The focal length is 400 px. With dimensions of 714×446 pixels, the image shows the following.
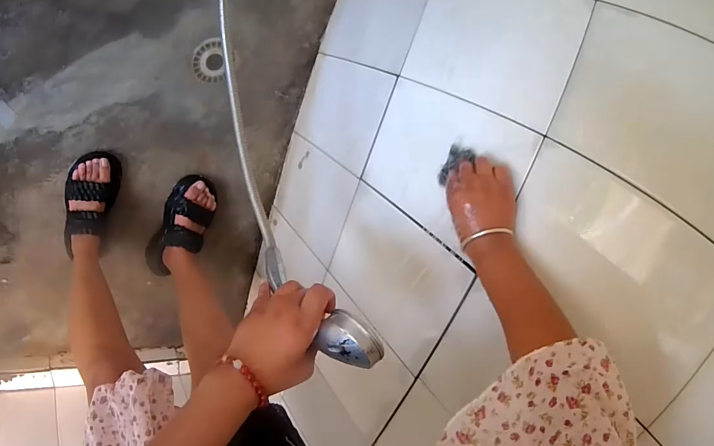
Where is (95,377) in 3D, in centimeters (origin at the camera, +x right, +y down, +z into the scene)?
(-40.0, 22.2, 47.9)

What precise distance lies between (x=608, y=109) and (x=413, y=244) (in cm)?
34.9

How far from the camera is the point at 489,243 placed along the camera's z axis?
0.441 meters

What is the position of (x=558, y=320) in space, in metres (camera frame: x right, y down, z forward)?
(0.207, 0.093, 0.362)

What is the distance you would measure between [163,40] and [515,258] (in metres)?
0.769

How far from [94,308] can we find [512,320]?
2.047 feet

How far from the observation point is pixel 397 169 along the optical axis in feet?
2.127

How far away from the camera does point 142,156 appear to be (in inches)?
31.63

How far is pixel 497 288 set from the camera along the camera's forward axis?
409mm

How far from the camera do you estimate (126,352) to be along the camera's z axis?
0.545 meters

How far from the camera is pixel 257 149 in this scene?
3.167 feet

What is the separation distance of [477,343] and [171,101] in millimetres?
764

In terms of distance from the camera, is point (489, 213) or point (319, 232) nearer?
point (489, 213)

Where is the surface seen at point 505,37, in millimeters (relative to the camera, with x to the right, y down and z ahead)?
(203, -262, 485)

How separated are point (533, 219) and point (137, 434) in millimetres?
525

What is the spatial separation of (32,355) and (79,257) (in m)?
0.502

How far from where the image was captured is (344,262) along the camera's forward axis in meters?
0.755

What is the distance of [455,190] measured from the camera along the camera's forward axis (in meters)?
0.468

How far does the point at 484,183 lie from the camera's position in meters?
0.455
